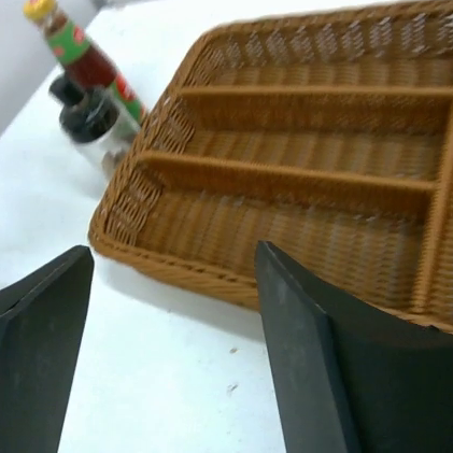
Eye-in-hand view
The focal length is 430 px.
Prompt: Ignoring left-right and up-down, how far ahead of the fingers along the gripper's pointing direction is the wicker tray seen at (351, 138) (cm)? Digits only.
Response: 20.1

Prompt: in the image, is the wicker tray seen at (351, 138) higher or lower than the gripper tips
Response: higher

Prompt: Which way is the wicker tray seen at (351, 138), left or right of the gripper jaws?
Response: right

